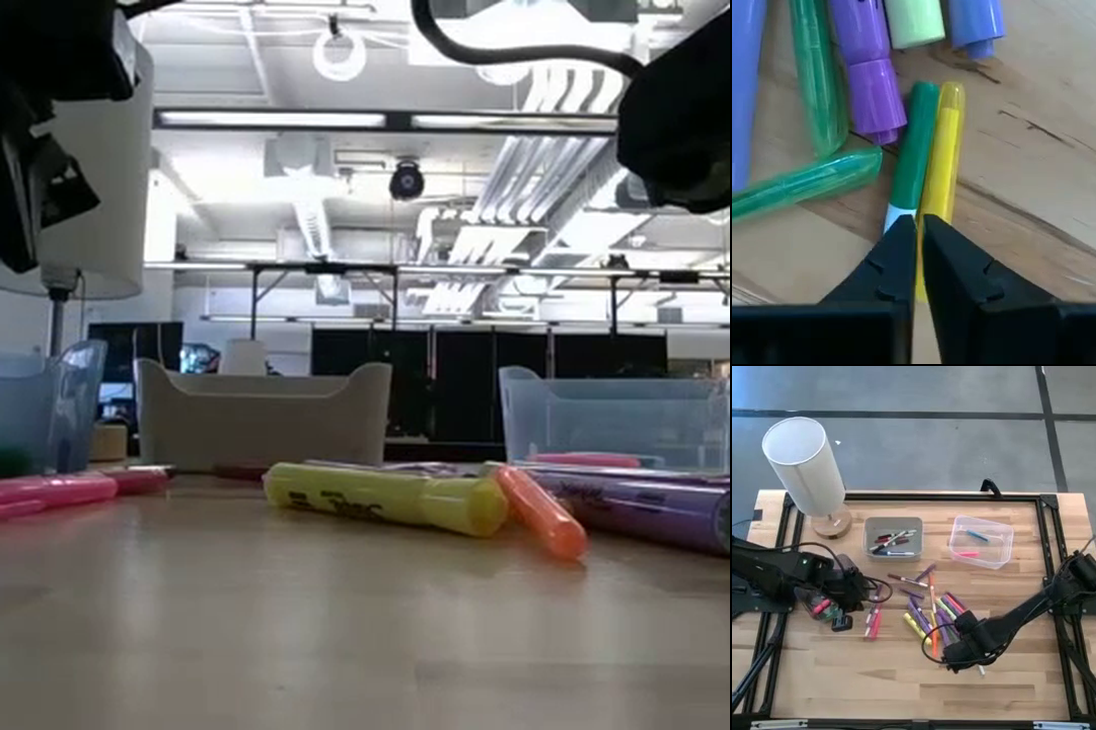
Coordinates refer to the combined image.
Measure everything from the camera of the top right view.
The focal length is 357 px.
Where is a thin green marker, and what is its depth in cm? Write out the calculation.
Location: (911, 145)
Edge pixels: (899, 156), (928, 162)
Size in pixels = sqrt((928 - 899)^2 + (162 - 156)^2) = 30 px
Actual size ≈ 1.1 cm
Depth = focal length * actual size / size in pixels = 357 * 1.1 / 30 = 13.1 cm
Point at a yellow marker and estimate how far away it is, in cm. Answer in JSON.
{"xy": [942, 151], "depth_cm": 13.2}
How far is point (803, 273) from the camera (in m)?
0.148
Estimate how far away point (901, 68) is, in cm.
13.1
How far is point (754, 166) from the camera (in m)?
0.135
